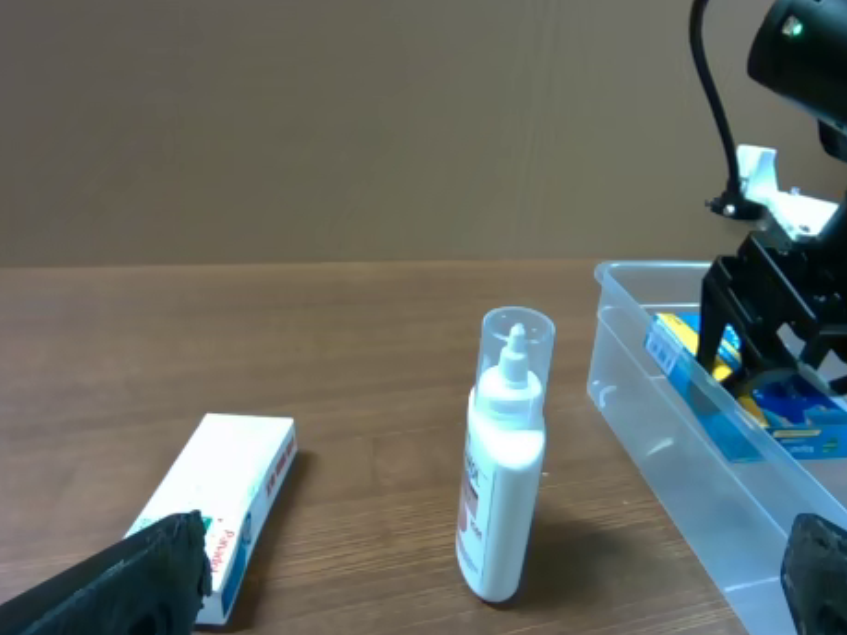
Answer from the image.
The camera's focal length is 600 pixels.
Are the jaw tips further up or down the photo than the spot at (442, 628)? up
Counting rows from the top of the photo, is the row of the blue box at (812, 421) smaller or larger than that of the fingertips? smaller
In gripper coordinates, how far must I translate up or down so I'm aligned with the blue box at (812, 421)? 121 mm down
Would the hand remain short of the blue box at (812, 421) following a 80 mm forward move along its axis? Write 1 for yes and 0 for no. 1
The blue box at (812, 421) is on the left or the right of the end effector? right
